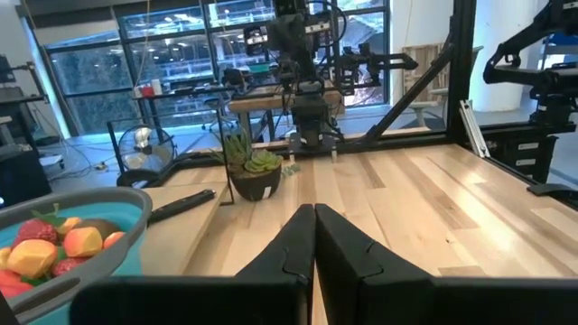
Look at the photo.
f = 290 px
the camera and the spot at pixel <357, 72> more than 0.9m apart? Yes.
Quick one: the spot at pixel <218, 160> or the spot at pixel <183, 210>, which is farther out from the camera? The spot at pixel <218, 160>.
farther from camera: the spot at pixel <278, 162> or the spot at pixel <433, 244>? The spot at pixel <278, 162>.
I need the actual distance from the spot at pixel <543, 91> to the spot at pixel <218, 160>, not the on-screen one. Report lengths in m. Roughly 0.838m.
